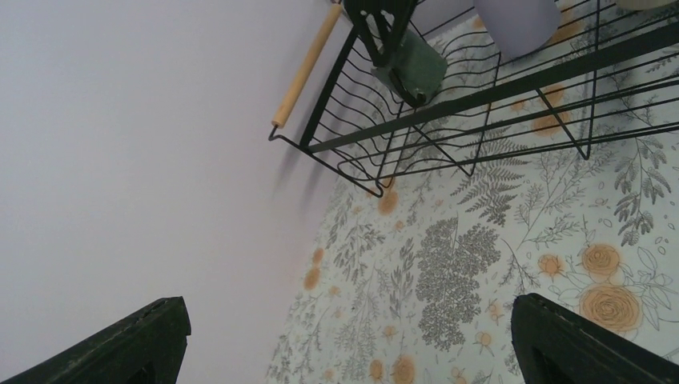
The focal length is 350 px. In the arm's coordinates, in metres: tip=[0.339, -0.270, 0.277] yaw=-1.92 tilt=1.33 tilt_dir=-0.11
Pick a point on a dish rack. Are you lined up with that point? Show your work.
Dish rack: pixel (522, 116)
Where the gripper would land, going straight down: below the picture
Offset right in the picture: about 0.055 m
Offset up in the picture: about 0.330 m
Picture right, in the arm's axes = (cos(yaw), sin(yaw)) = (cos(-1.92), sin(-1.92)) = (-0.342, -0.940)
Picture up, in the arm's axes = (-sin(yaw), cos(yaw)) = (0.940, -0.342)
Move = offset right * picture right + offset up * picture up = 0.055 * (-0.342, -0.940) + 0.330 * (0.940, -0.342) = (0.291, -0.165) m
New position = tip + move = (0.339, -0.270) + (0.291, -0.165) = (0.630, -0.435) m
Length of the move = sqrt(0.291^2 + (-0.165)^2) = 0.335 m
Lined up (within 0.02 m)? 0.335 >= 0.02, so no
